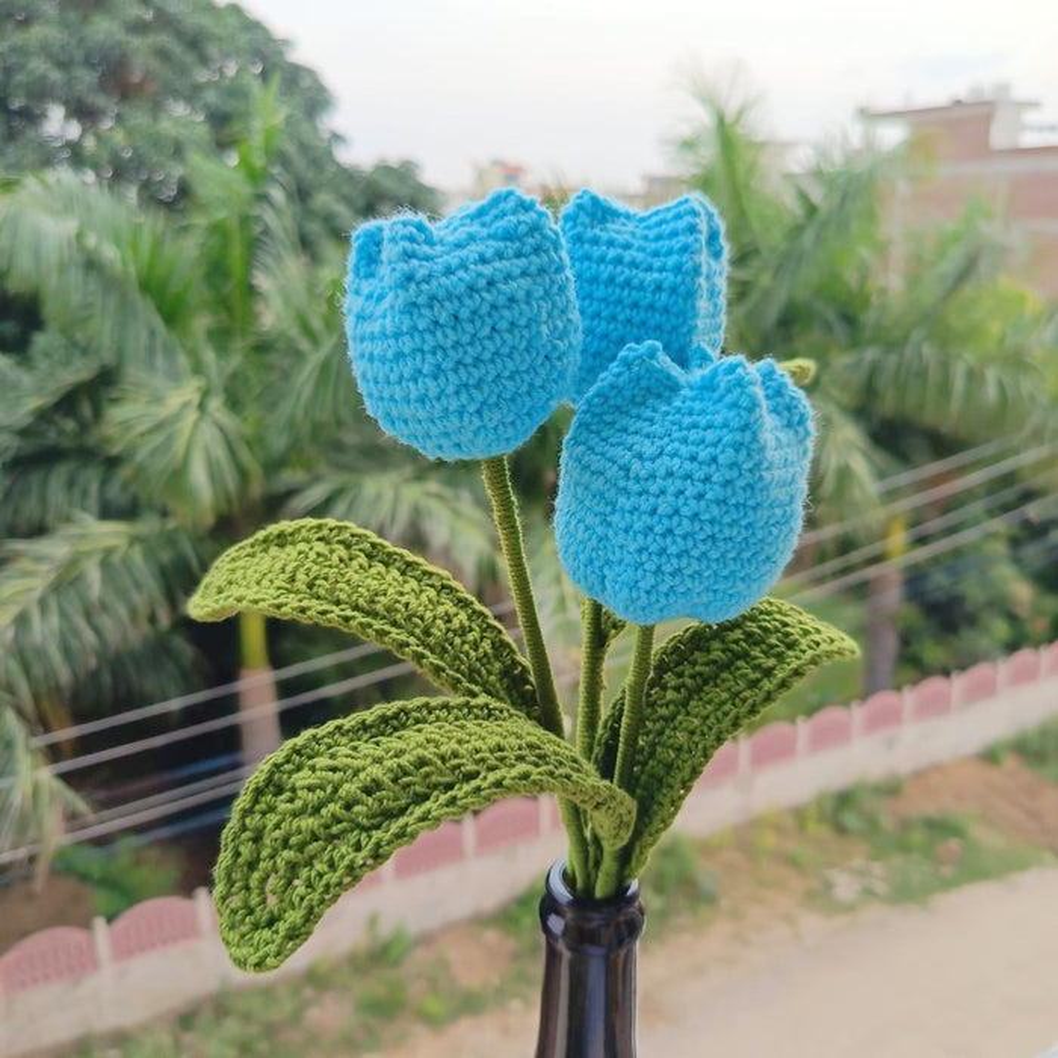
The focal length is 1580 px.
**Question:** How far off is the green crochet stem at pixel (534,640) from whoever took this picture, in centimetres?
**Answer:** 43.7 centimeters.

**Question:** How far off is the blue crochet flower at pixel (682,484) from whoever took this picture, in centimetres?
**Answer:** 36.4 centimeters.

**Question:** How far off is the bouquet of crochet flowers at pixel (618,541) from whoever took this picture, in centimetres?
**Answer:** 37.2 centimeters.

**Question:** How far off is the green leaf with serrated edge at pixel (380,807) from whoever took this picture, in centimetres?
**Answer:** 37.0 centimeters.

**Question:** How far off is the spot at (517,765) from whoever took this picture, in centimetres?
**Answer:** 38.8 centimeters.

